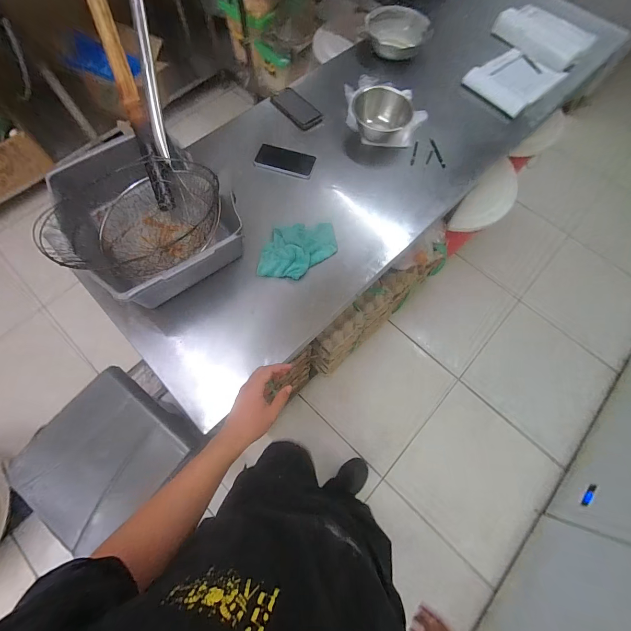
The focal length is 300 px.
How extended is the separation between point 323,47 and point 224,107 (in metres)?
1.099

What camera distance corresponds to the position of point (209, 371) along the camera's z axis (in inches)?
25.93

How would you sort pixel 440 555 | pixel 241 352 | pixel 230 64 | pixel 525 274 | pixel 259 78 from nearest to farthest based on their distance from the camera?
pixel 241 352, pixel 440 555, pixel 525 274, pixel 259 78, pixel 230 64

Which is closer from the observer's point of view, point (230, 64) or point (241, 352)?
point (241, 352)

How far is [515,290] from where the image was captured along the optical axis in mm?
1707

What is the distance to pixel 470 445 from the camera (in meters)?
1.414

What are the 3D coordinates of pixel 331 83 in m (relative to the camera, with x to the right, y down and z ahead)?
(0.051, -0.736, 0.960)

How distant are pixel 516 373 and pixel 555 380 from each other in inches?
7.13

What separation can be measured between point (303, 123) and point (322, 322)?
620 millimetres

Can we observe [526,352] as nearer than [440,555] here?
No

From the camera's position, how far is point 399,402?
4.883 feet

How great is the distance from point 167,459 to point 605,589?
4.215ft

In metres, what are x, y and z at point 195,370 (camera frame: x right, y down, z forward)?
(-0.262, 0.120, 0.657)

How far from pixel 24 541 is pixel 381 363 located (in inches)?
65.37

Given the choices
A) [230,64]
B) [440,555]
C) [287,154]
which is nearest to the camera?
[287,154]

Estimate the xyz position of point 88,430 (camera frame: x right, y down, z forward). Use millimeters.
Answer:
(-687, 347, 915)

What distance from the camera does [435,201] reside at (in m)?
0.835

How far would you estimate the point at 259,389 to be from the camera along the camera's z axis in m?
0.507

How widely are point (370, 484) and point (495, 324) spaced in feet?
3.431

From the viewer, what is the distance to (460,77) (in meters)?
1.031

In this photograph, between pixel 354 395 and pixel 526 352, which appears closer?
pixel 354 395

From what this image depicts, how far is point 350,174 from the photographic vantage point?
2.866 ft

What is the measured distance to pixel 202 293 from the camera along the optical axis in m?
0.727
